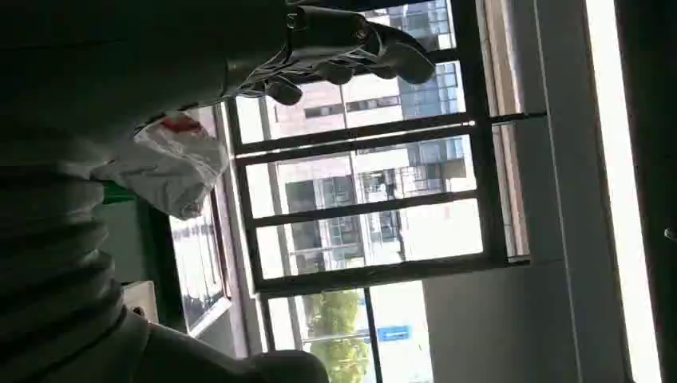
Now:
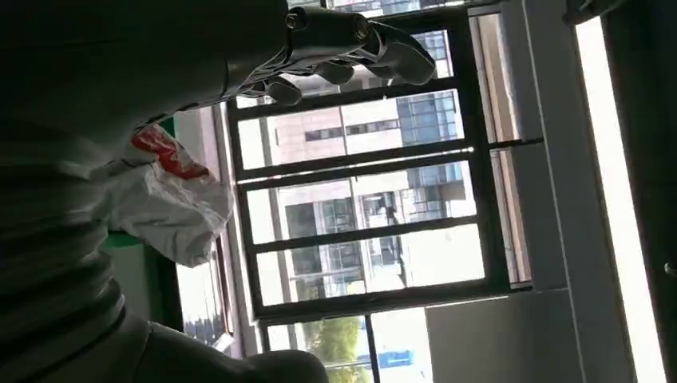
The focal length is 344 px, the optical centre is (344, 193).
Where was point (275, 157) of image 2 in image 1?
[274, 133]
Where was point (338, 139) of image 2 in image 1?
[338, 115]
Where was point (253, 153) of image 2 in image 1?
[252, 129]
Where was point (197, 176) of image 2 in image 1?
[188, 130]
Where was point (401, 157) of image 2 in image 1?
[402, 131]
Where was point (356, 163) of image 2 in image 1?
[356, 137]
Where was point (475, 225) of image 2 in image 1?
[474, 199]
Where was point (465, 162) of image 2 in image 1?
[466, 136]
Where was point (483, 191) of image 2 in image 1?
[483, 165]
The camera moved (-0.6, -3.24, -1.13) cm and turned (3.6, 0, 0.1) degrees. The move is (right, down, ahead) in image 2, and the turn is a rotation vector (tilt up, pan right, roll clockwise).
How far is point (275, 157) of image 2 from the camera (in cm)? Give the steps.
In image 1: (274, 133)
Lens distortion: small
Corrected for the turn = (274, 133) rotated by (-3.6, 0, -0.1) degrees = (275, 155)
Shift in y = 155 - 157 = -2 px, too small to triangulate
Depth ≈ 281.1 cm
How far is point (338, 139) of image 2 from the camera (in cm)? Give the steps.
In image 1: (338, 115)
Lens distortion: small
Corrected for the turn = (338, 115) rotated by (-3.6, 0, -0.1) degrees = (338, 137)
Shift in y = 137 - 139 = -2 px, too small to triangulate
Depth ≈ 277.4 cm
